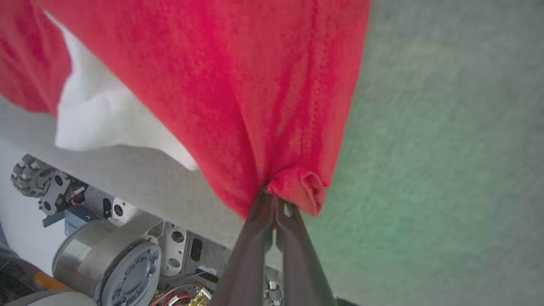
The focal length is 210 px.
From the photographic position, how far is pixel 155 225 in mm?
383

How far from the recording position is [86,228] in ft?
1.152

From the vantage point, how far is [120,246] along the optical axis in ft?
1.081

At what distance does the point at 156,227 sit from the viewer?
387 millimetres

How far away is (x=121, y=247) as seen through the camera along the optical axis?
328 millimetres

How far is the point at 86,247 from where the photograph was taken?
1.052 feet
